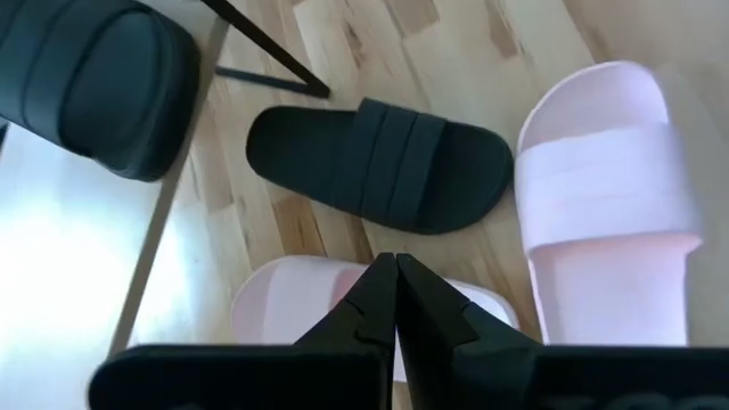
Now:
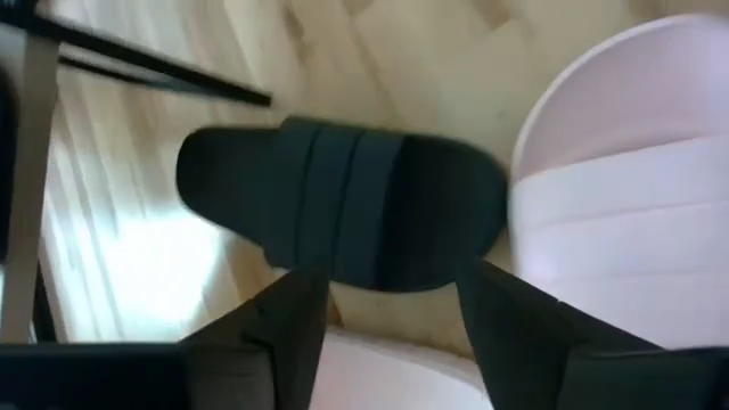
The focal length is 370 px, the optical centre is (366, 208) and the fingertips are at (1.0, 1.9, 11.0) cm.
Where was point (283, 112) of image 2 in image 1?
[339, 101]
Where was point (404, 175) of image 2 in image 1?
[444, 146]
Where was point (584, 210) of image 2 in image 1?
[568, 166]
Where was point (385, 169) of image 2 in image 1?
[434, 139]
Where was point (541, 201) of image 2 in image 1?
[540, 161]
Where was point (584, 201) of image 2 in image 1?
[568, 161]
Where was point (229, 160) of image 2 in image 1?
[296, 132]
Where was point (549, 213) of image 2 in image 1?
[546, 169]
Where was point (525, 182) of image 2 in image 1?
[529, 151]
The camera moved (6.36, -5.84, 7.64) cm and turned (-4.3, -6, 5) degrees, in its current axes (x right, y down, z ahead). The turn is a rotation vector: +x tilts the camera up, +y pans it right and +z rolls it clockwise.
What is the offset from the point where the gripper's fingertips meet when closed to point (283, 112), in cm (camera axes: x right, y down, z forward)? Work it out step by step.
Match in image 1: (339, 101)
Lens distortion: small
Corrected for the turn = (339, 101) rotated by (4.3, 6, -5) degrees = (367, 72)
Shift in x = 367 - 283 = 84 px
Pixels from centre = 367 - 366 = 1 px
Depth = (focal length × move right - pixels from centre × move ahead) / shift = (370 × 6.36 - 1 × 7.64) / 84 = (2353.2 - 7.64) / 84 = 2345.56 / 84 = 27.9 cm
Right of the camera = (x - centre x) × depth / focal length = (283 - 366) × 27.9 / 370 = -6.3 cm
Down from the camera = (y - centre y) × depth / focal length = (112 - 208) × 27.9 / 370 = -7.2 cm
Offset = (right, down, depth) - fingertips = (-6.3, -7.2, 27.9) - (1.0, 1.9, 11.0) = (-7.3, -9.1, 16.9) cm
Between the fingers? no
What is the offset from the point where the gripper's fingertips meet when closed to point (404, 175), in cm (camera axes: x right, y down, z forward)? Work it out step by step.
Match in image 1: (444, 146)
Lens distortion: small
Corrected for the turn = (444, 146) rotated by (4.3, 6, -5) degrees = (480, 106)
Shift in x = 480 - 404 = 76 px
Pixels from centre = 480 - 366 = 114 px
Depth = (focal length × move right - pixels from centre × move ahead) / shift = (370 × 6.36 - 114 × 7.64) / 76 = (2353.2 - 870.96) / 76 = 1482.24 / 76 = 19.5 cm
Right of the camera = (x - centre x) × depth / focal length = (404 - 366) × 19.5 / 370 = 2.0 cm
Down from the camera = (y - centre y) × depth / focal length = (175 - 208) × 19.5 / 370 = -1.7 cm
Offset = (right, down, depth) - fingertips = (2.0, -1.7, 19.5) - (1.0, 1.9, 11.0) = (1.0, -3.6, 8.5) cm
Between the fingers? no
